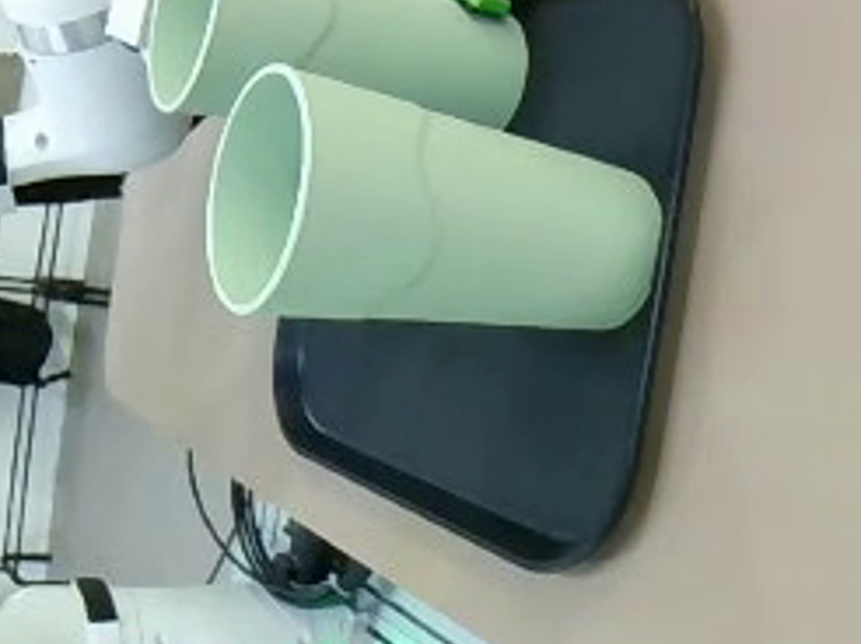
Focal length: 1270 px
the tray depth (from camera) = 569 mm
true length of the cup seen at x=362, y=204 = 170 mm
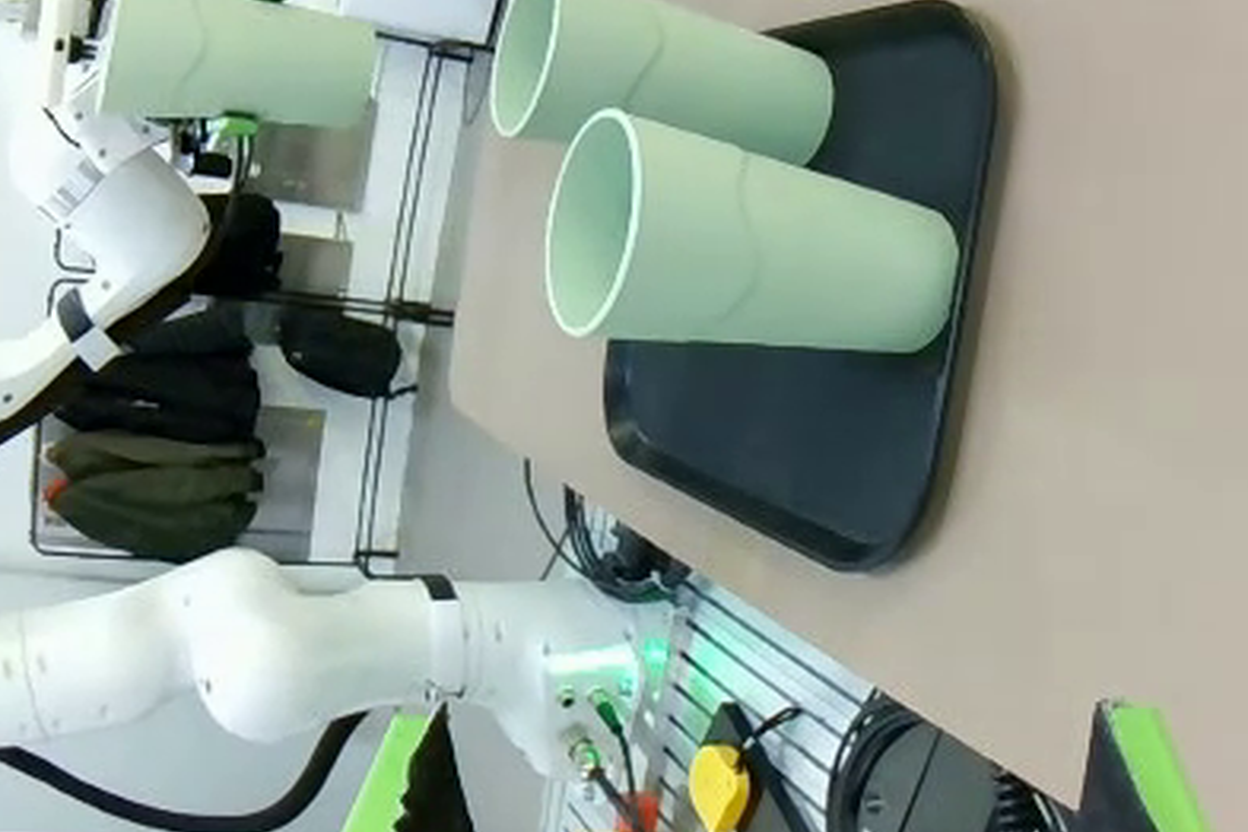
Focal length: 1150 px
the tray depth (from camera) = 567 mm
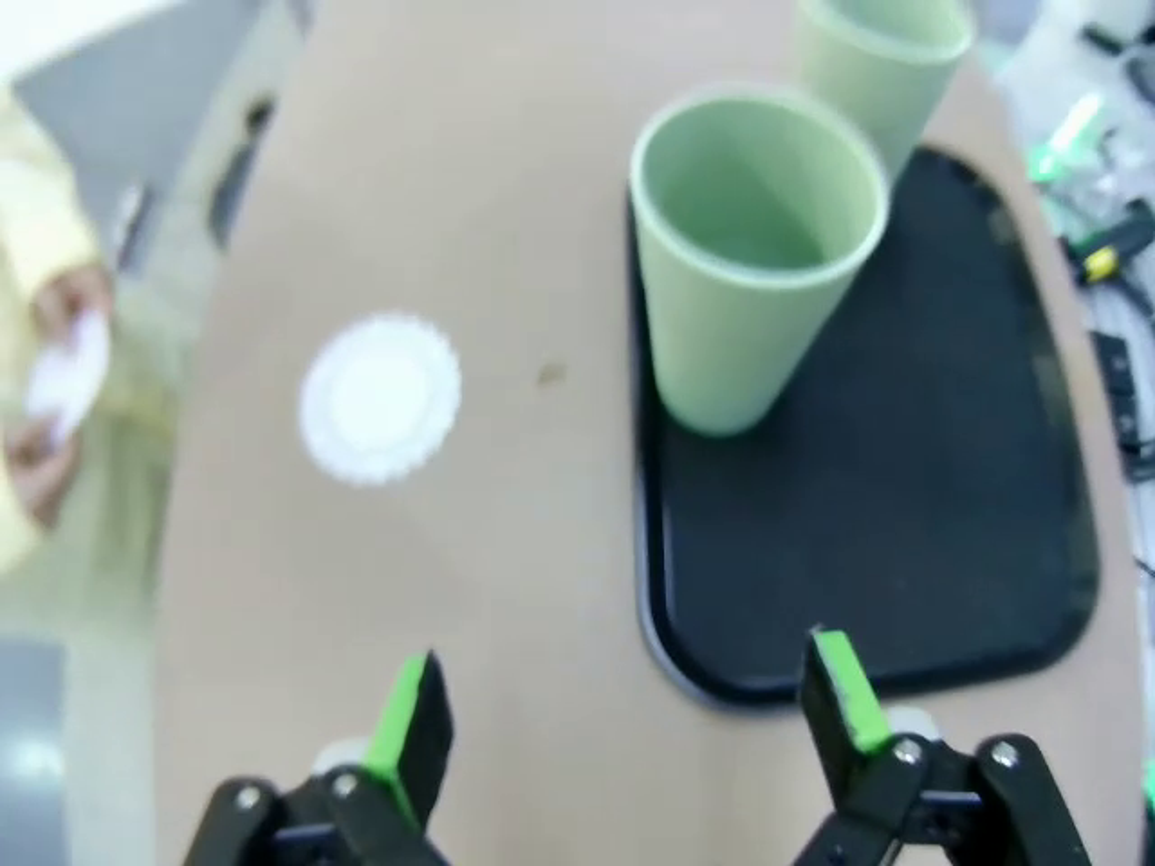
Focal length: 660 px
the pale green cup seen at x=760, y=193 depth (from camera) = 251 mm
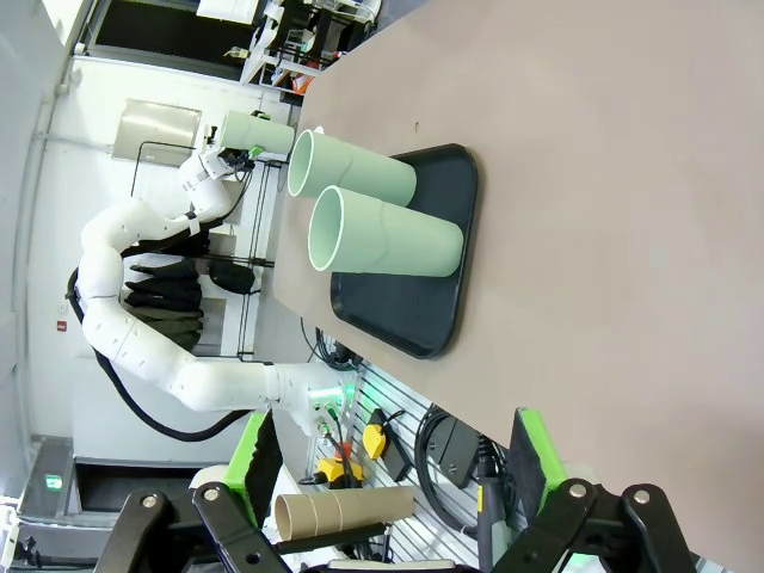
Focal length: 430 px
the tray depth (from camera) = 566 mm
